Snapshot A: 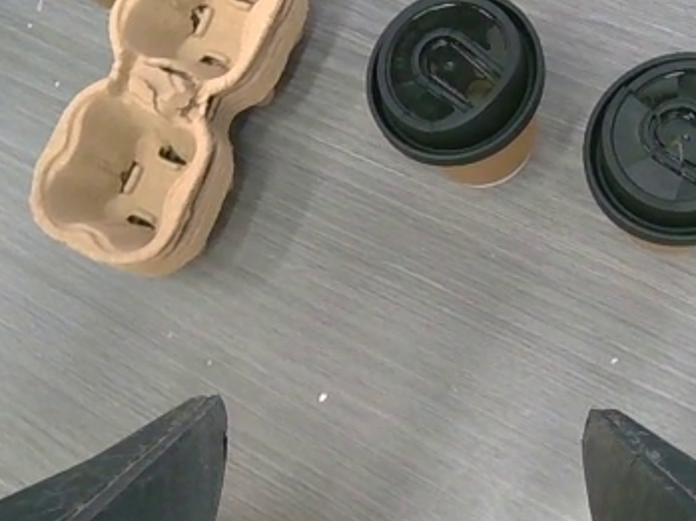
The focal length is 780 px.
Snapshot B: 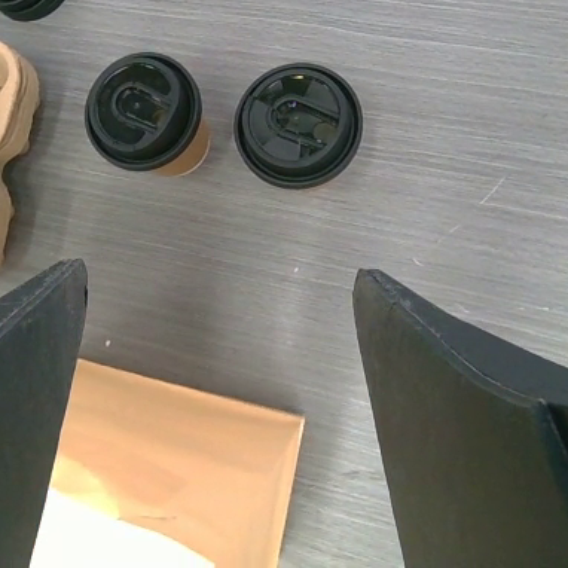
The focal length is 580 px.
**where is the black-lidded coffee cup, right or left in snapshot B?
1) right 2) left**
2)

